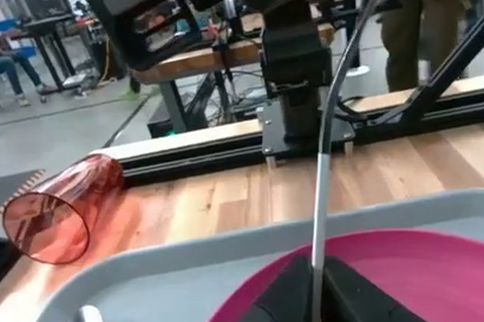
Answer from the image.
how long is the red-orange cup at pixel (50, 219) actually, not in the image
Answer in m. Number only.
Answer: 0.145
